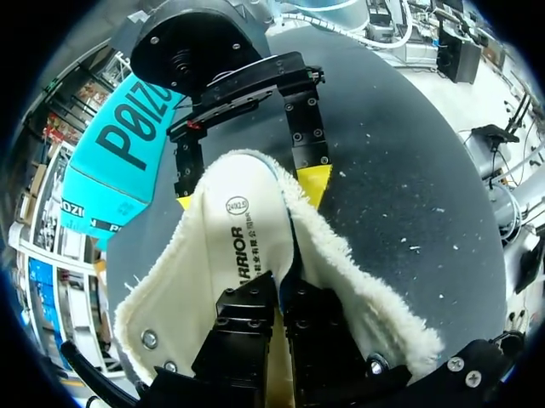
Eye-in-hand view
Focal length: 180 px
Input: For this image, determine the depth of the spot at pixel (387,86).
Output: 14.0 cm
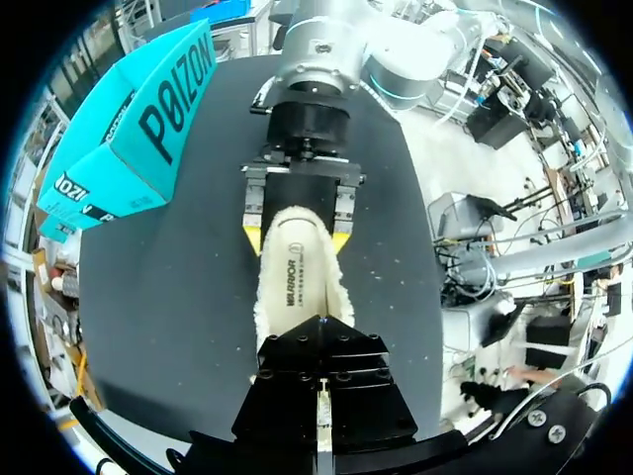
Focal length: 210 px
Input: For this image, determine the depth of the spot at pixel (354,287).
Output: 26.3 cm
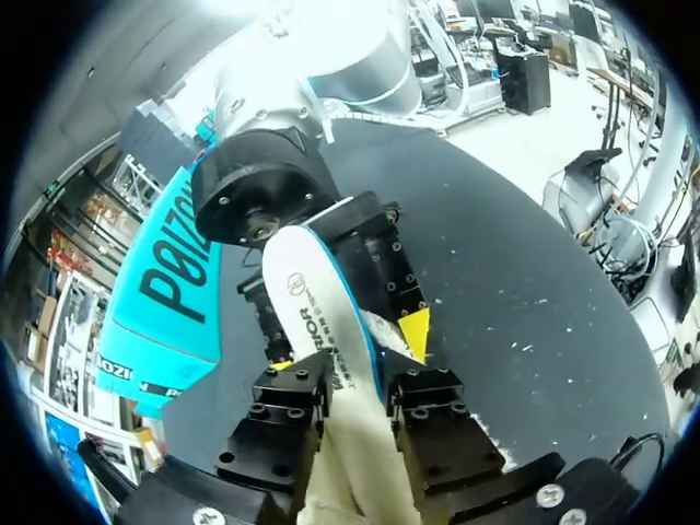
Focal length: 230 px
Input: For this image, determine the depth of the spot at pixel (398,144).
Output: 29.0 cm
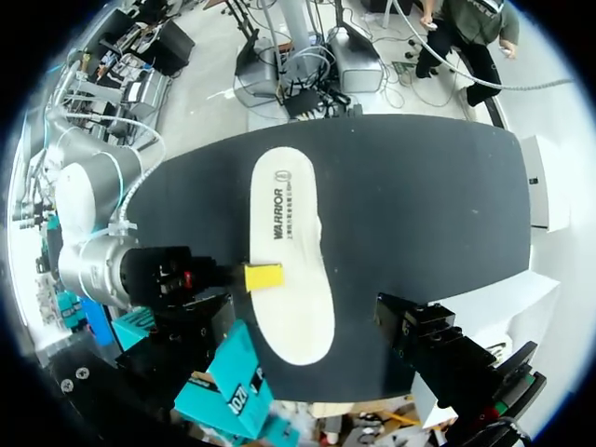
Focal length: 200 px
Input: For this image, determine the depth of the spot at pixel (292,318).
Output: 19.4 cm
